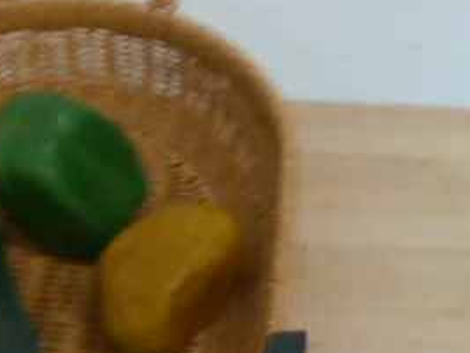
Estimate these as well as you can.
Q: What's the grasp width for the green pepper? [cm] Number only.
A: 8.9
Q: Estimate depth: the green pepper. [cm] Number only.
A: 54.5
